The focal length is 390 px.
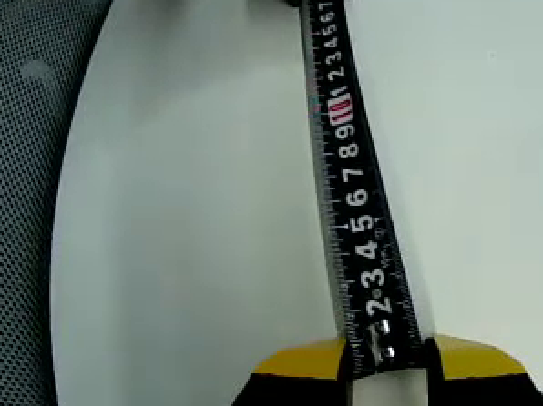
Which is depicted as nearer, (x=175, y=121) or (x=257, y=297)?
(x=257, y=297)

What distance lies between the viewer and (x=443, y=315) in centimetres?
12.3

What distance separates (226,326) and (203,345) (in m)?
0.013

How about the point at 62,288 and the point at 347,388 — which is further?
the point at 62,288

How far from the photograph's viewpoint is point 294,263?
146mm

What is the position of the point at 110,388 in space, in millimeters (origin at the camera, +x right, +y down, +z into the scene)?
(-78, 83, 151)

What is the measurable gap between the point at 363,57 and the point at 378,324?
0.123 m

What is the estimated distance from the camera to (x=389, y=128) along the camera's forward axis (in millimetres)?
154

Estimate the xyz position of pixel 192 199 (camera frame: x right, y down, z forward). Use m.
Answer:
(-0.036, -0.001, 0.170)

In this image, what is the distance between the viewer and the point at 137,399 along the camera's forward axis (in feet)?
0.478

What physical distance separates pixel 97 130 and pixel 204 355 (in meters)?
0.139

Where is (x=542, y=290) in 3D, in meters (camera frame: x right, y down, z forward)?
(0.095, 0.035, 0.113)

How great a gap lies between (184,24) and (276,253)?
0.157 m

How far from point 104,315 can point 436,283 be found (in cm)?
14.4

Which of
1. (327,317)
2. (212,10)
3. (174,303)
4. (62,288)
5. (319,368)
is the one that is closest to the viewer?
(319,368)

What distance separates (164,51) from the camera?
215mm

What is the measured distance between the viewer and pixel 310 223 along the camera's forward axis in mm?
150

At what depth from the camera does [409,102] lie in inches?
6.13

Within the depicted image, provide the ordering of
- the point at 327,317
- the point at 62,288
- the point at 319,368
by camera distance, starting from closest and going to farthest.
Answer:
the point at 319,368 < the point at 327,317 < the point at 62,288

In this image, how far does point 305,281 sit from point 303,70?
3.92 inches

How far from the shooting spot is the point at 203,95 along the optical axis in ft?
0.626

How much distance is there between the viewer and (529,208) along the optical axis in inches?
4.89

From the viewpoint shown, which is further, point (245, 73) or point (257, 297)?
point (245, 73)
